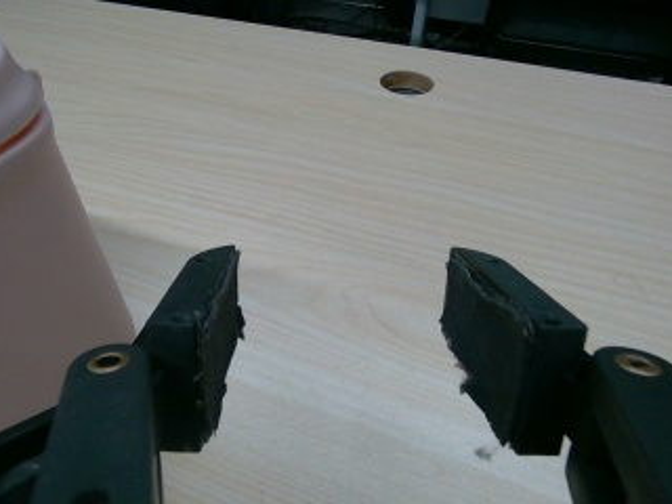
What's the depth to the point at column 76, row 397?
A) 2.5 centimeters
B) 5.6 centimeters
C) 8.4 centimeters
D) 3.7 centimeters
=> B) 5.6 centimeters
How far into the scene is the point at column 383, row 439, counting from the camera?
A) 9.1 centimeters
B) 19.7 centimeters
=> B) 19.7 centimeters
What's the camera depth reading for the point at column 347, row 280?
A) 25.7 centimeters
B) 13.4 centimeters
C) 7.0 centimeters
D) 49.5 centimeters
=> A) 25.7 centimeters
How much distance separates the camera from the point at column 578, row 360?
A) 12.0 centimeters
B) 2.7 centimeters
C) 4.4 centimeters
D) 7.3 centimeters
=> D) 7.3 centimeters
